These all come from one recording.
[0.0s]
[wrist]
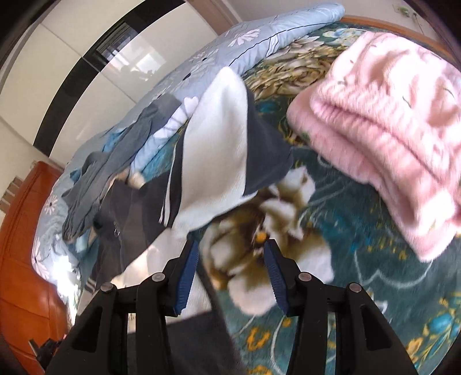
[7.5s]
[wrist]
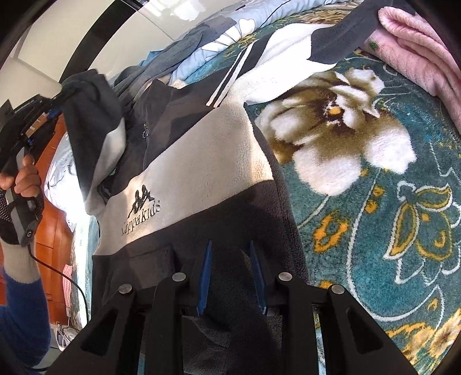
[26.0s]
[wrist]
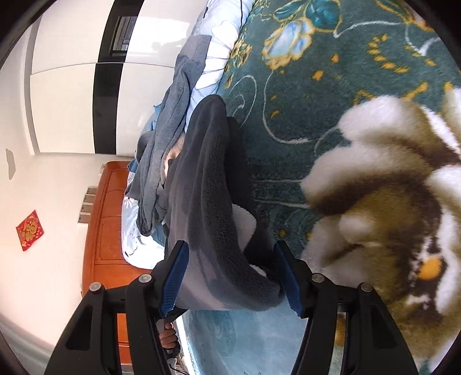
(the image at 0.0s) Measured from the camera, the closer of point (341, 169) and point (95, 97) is point (341, 169).
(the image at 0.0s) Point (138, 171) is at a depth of forty-one centimetres.
